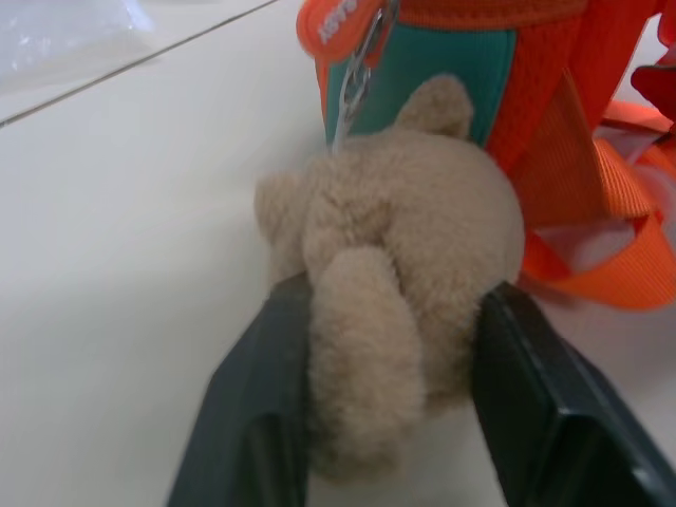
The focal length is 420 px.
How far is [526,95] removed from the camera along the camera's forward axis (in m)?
0.108

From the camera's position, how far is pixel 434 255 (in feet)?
0.259

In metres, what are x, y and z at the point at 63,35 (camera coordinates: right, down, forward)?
(-0.186, -0.150, 0.279)

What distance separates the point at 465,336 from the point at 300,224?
4.2 centimetres

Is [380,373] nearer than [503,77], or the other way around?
[380,373]

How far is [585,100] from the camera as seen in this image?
0.115 metres

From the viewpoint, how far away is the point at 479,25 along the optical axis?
3.92 inches

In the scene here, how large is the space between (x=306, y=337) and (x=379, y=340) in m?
0.012

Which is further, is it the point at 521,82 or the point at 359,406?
the point at 521,82

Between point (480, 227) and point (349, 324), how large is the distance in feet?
0.114

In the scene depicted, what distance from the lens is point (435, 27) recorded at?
0.101 m

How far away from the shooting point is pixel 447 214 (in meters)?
0.082

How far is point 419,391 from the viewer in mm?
70

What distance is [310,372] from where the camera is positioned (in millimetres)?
68

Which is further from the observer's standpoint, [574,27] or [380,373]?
[574,27]

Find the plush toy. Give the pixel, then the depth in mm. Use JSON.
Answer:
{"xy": [397, 269], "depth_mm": 80}

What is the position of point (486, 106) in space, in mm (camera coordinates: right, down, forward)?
(39, -39, 108)
